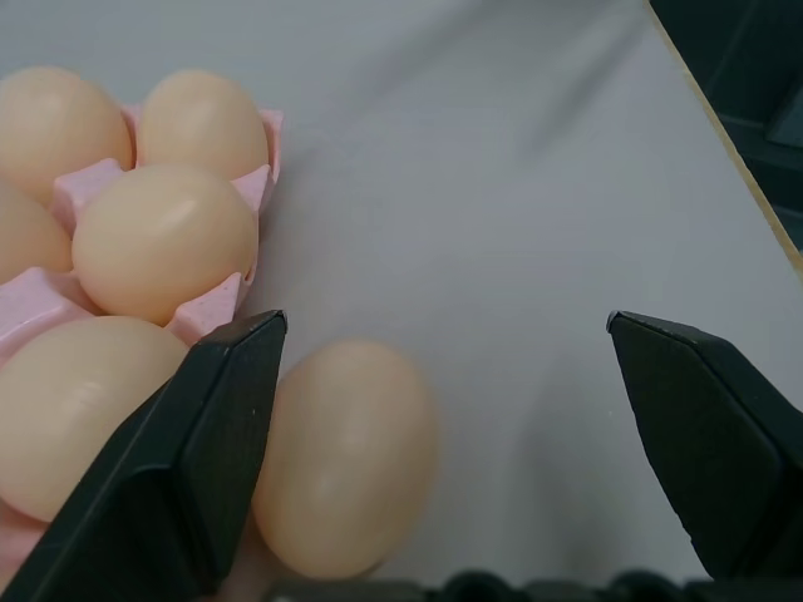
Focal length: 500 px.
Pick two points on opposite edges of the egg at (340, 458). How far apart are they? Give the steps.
Actual size ≈ 3.0 cm
Edges: (269, 443), (432, 479)
Apparent size = √((432 - 269)² + (479 - 443)²) = 167 px
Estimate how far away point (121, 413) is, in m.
0.08
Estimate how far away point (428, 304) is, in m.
0.13
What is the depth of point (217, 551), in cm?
6.7
